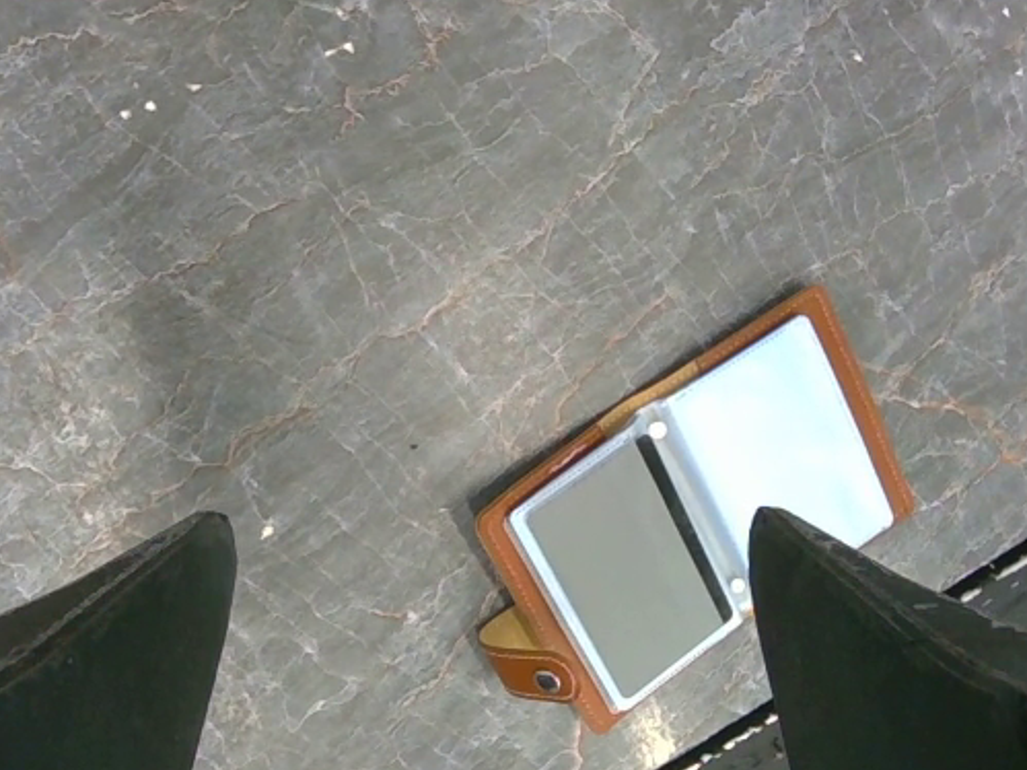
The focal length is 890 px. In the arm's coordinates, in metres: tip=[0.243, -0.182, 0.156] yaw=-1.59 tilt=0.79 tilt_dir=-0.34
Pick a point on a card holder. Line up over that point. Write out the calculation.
Card holder: pixel (542, 672)
Going straight down, the gripper lands at: (353, 413)
Offset right in the image ≈ 0.061 m
Offset up in the image ≈ -0.092 m
Image right, in the arm's axes = (cos(yaw), sin(yaw)) = (cos(-1.59), sin(-1.59)) = (-0.019, -1.000)
Image up, in the arm's axes = (-sin(yaw), cos(yaw)) = (1.000, -0.019)
Move = offset right * image right + offset up * image up = 0.061 * (-0.019, -1.000) + (-0.092) * (1.000, -0.019) = (-0.093, -0.059) m
New position = tip + move = (0.243, -0.182) + (-0.093, -0.059) = (0.150, -0.241) m
Distance to move = sqrt((-0.093)^2 + (-0.059)^2) = 0.110 m
Lined up before moving (within 0.02 m)? 0.110 >= 0.02, so no
